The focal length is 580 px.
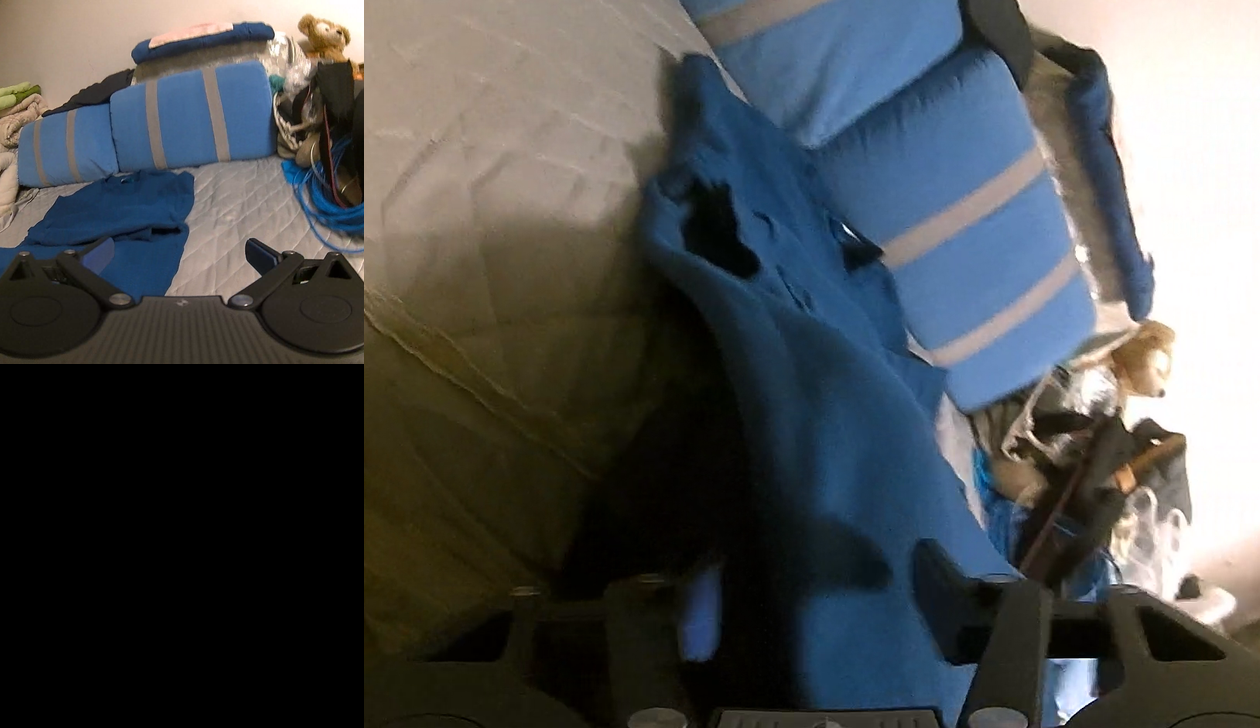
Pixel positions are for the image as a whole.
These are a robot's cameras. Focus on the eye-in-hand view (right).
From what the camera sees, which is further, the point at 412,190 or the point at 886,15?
the point at 886,15

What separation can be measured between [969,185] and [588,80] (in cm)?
51.6

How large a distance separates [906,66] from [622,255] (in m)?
0.493

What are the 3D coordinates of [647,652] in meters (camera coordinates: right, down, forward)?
(-0.024, 0.040, 0.071)

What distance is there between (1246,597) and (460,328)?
3935 millimetres

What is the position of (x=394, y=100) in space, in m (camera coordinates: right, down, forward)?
(-0.154, -0.102, 0.153)

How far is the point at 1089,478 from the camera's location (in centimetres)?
87.9

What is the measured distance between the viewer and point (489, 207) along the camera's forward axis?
18.8cm

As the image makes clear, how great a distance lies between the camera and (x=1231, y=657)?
0.189ft

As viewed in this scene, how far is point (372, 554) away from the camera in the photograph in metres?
0.110

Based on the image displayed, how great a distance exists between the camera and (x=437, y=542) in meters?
0.130

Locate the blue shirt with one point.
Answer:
(802, 338)

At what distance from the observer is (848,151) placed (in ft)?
2.096

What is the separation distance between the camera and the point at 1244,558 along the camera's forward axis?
2161mm

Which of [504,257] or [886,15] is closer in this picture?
[504,257]

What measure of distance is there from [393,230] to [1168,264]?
1.303 meters

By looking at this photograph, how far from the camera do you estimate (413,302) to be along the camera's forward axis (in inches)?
5.74
